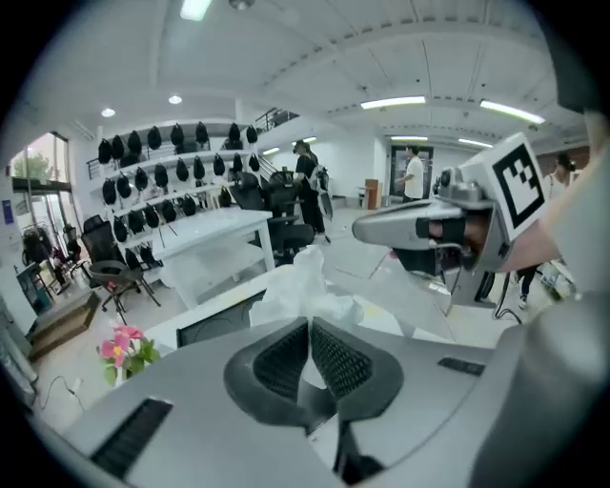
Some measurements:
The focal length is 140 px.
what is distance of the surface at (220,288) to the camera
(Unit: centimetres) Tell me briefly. The estimated depth of the surface at (220,288) from the camera is 142.0 cm.
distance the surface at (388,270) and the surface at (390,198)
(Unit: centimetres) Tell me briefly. As the crow flies, the surface at (388,270) to the surface at (390,198) is 452.5 cm.
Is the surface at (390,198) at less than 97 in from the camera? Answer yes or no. no
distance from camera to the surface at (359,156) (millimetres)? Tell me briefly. The estimated depth of the surface at (359,156) from the camera is 4152 mm.
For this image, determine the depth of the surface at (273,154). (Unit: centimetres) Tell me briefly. The distance from the camera to the surface at (273,154) is 534.8 cm.
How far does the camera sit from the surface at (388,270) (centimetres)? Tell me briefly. The range from the camera to the surface at (388,270) is 164.7 cm.
